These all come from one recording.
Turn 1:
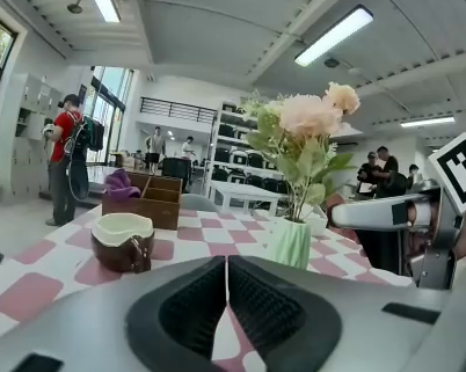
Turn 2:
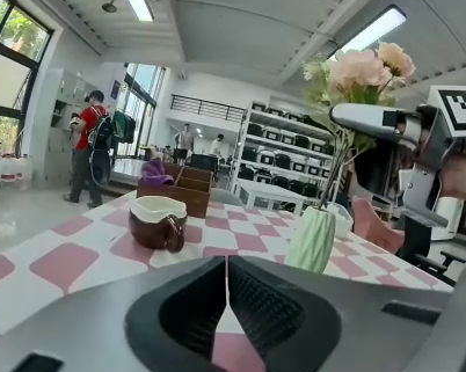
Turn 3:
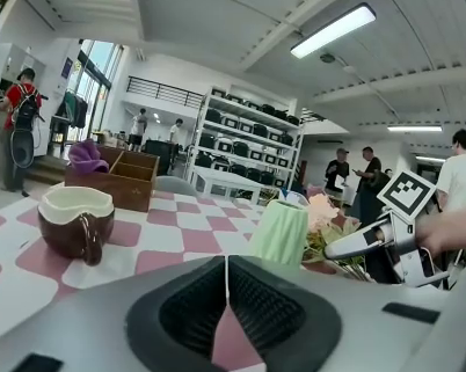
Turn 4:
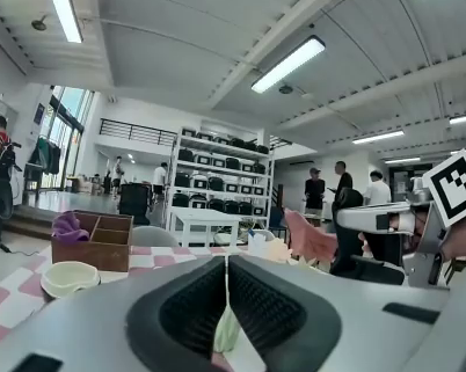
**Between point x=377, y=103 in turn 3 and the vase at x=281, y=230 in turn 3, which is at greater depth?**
Point x=377, y=103 in turn 3.

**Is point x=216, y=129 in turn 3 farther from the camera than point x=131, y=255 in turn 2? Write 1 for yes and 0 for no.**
1

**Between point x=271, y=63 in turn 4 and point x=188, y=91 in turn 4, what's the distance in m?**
1.73 meters.

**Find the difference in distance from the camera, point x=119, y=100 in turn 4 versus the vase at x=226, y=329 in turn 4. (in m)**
4.31 meters.

